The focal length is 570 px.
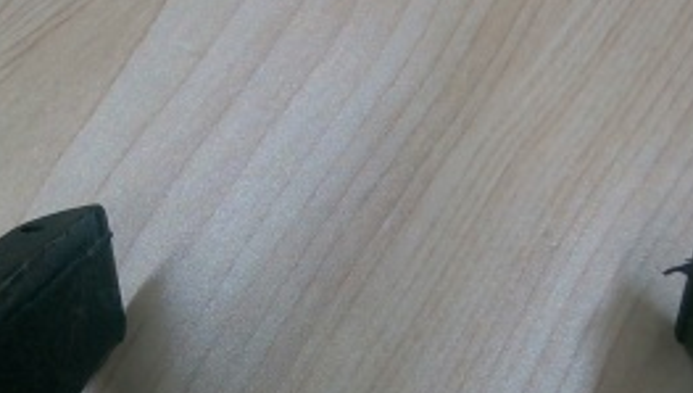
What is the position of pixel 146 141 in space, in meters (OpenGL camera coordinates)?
(-0.038, 0.010, -0.112)

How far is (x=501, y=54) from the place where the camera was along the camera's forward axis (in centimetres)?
12.1

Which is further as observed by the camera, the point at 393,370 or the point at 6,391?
the point at 393,370

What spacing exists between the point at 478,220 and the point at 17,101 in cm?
9.3

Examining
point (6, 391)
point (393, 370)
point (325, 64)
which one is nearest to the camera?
point (6, 391)

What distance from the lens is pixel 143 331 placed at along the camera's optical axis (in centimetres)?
9.5

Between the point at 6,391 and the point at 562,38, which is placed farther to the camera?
the point at 562,38

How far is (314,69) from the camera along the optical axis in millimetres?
119

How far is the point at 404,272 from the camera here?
99mm

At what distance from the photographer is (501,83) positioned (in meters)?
0.117

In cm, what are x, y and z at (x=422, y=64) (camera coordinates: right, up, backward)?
(1.6, 2.7, -11.9)

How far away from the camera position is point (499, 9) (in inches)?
4.97

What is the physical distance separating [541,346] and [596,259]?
2.0 centimetres

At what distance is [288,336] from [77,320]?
34 millimetres

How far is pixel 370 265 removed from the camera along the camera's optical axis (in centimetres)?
10.0

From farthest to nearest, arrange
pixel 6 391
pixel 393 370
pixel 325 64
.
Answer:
pixel 325 64 → pixel 393 370 → pixel 6 391

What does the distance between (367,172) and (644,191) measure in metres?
0.052

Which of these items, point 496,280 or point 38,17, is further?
point 38,17

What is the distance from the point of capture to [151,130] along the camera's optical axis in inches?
4.45

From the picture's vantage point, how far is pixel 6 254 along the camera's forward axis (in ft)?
0.227

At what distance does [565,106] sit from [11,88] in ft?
0.365

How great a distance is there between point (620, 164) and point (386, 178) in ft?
0.148

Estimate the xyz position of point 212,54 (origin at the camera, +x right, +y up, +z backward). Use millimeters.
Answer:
(-28, 29, -121)
